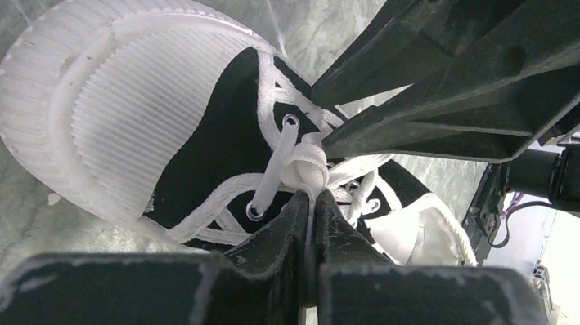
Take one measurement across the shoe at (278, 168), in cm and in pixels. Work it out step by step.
Actual span ≈ 23.4 cm
Edge pixels: (10, 49), (472, 254)
Span in pixels = √((472 - 10)² + (254 - 49)²) = 505 px
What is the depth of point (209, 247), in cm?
13.5
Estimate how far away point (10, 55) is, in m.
0.100
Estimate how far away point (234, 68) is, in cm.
13.1
